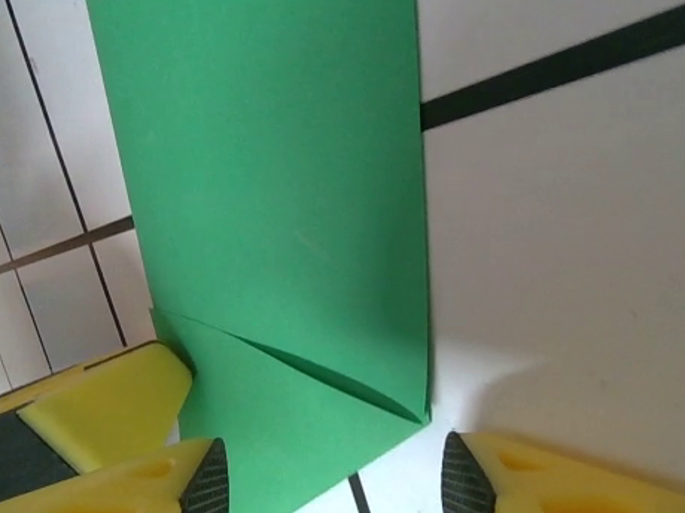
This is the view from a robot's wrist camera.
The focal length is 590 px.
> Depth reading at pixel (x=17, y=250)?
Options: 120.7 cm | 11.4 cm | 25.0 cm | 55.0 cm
25.0 cm
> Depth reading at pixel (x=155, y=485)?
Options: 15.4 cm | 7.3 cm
7.3 cm
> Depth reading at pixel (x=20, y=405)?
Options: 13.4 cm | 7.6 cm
13.4 cm
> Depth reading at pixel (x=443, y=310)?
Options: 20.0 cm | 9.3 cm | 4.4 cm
9.3 cm
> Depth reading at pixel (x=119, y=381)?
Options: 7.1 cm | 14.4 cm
14.4 cm
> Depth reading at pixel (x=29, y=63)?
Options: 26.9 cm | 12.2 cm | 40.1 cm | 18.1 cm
18.1 cm
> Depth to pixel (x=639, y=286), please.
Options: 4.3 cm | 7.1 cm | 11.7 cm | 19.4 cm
7.1 cm
